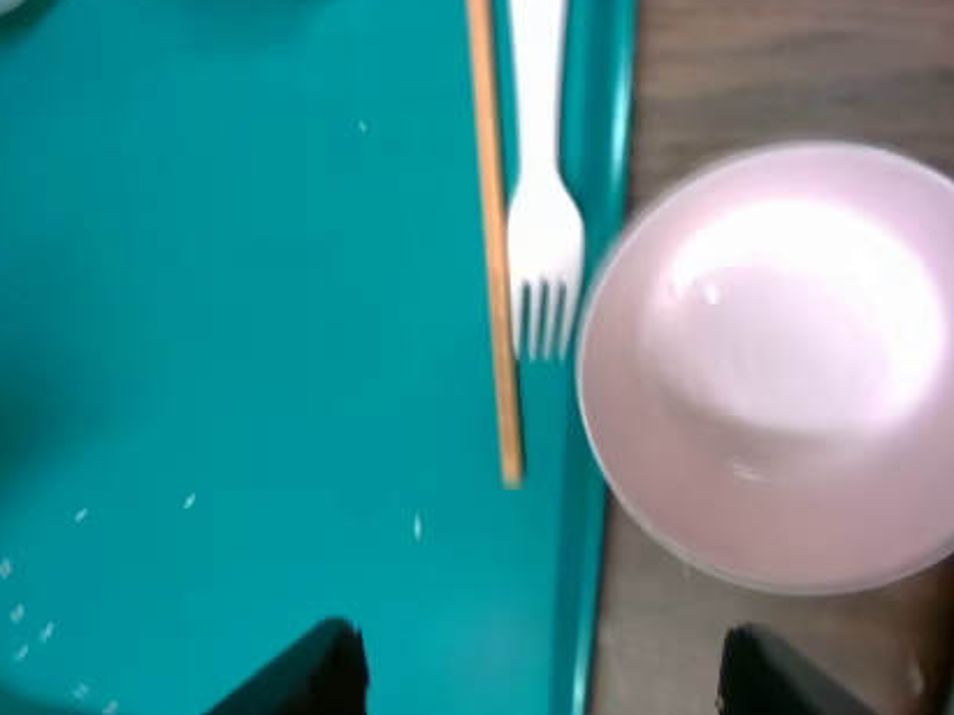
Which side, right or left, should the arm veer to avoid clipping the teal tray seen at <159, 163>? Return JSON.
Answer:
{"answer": "right"}
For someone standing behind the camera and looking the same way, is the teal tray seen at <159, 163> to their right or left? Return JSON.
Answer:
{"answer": "left"}
